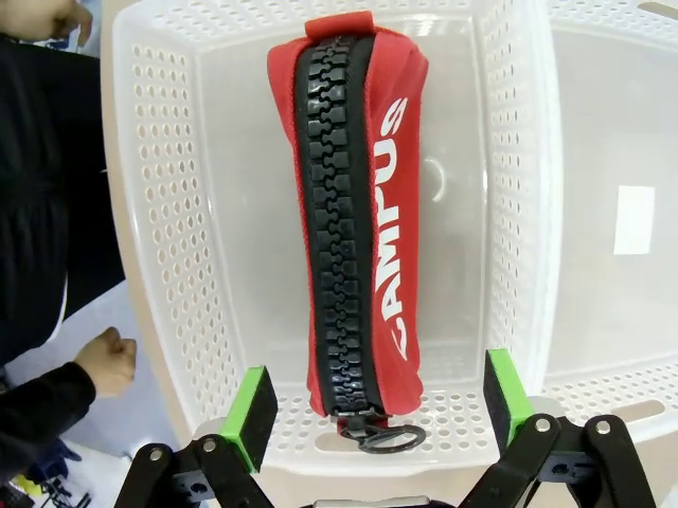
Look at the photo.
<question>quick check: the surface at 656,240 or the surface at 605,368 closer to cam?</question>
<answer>surface at 656,240</answer>
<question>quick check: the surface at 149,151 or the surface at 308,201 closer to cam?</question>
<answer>surface at 308,201</answer>
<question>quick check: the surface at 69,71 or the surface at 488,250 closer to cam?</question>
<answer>surface at 488,250</answer>
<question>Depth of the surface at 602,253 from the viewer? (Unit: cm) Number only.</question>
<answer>23.0</answer>
